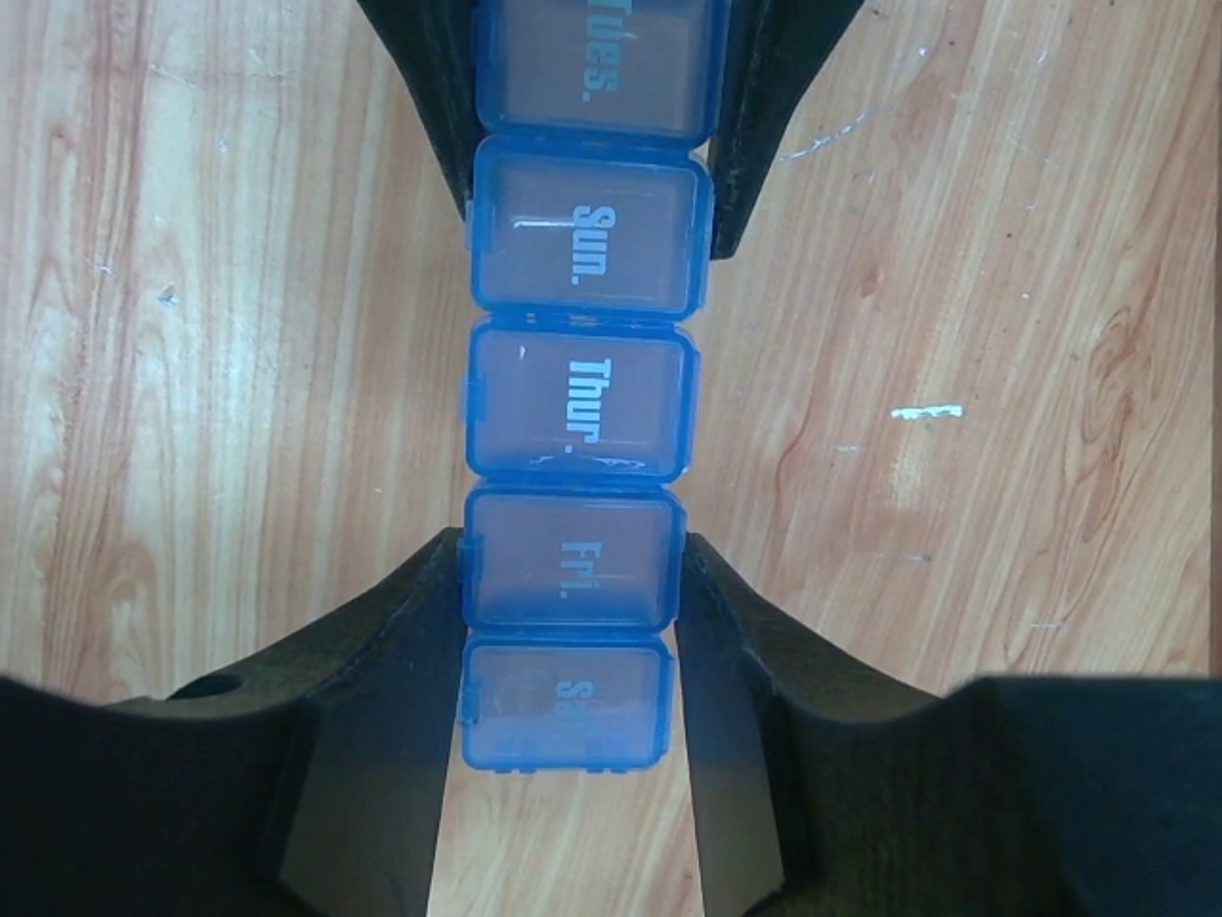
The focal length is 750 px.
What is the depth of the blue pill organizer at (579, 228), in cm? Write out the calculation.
Physical size ≈ 3.8 cm
Edge pixels: (471, 224), (709, 239)
Size in the image = √((709 - 471)² + (239 - 224)²) = 238 px
Depth = focal length · physical size / size in the image = 750 · 3.8 / 238 = 12.0 cm
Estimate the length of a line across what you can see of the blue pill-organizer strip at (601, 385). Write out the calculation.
Physical size ≈ 3.9 cm
Edge pixels: (467, 380), (698, 389)
Size in the image = √((698 - 467)² + (389 - 380)²) = 231 px
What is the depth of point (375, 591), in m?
0.11
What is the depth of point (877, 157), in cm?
21.0
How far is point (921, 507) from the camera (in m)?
0.24
